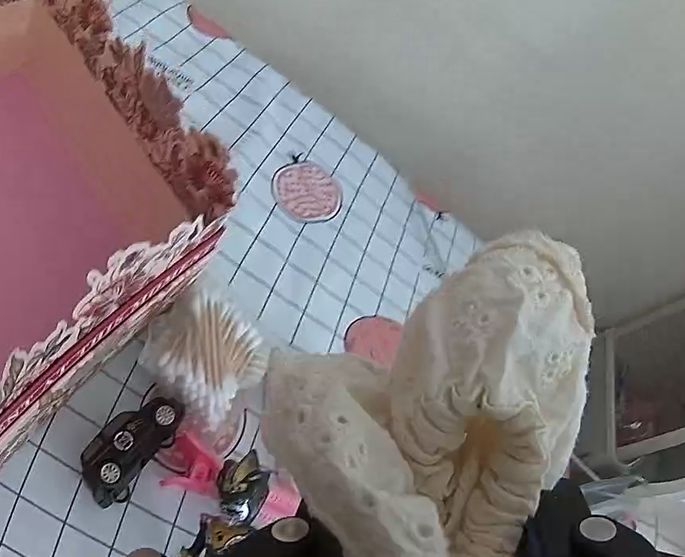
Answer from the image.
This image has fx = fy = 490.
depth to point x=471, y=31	421 millimetres
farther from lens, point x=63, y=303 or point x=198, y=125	point x=198, y=125
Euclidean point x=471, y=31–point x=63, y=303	414 millimetres
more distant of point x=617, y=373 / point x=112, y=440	point x=617, y=373
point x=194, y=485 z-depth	240 millimetres
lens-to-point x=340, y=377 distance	89 millimetres
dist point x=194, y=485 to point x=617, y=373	581 millimetres
